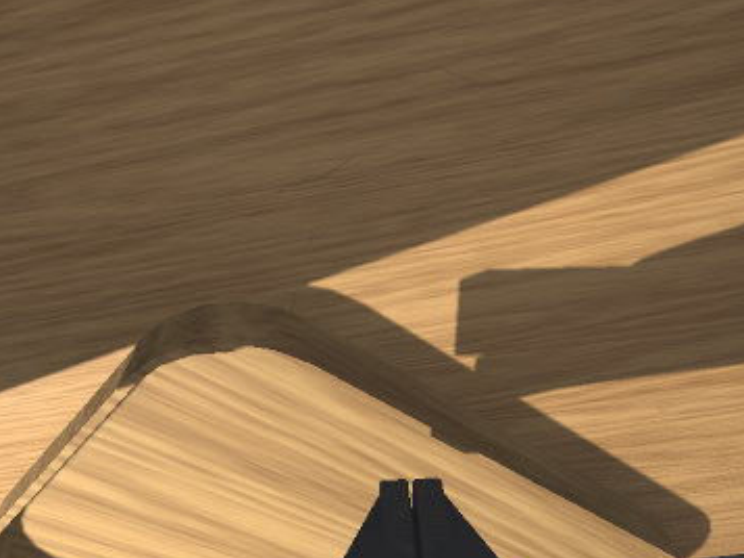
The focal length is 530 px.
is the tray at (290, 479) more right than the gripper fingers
Nope

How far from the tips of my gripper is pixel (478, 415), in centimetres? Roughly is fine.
~3 cm

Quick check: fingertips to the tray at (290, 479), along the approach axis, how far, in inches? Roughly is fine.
~1 in

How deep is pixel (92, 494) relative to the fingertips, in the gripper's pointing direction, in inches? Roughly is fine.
~1 in

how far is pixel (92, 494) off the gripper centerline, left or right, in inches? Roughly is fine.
Left by 3 in

